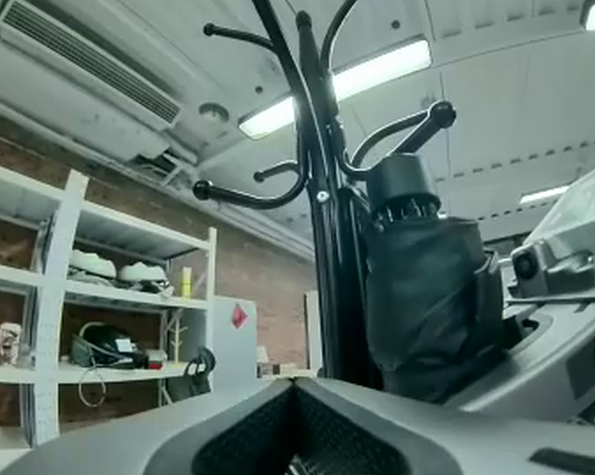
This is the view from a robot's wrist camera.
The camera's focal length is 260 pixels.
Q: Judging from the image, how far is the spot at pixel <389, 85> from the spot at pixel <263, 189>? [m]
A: 1.69 m
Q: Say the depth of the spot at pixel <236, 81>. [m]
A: 1.69 m
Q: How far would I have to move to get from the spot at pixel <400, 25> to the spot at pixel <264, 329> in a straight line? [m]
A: 3.16 m
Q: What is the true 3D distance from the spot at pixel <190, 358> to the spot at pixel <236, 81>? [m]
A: 1.90 m
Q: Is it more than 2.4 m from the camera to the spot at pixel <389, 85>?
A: no
